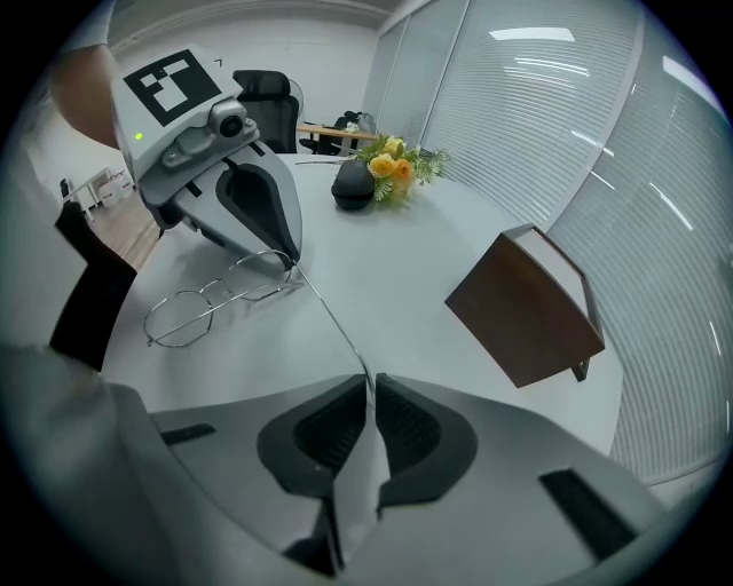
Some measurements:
camera-to-surface at [354, 354] distance (millimeters) = 135
camera-to-surface at [433, 274] distance (millimeters) = 217
camera-to-surface at [464, 235] distance (millimeters) = 316
camera-to-surface at [339, 330] distance (millimeters) = 145
camera-to-surface at [514, 353] distance (millimeters) = 132
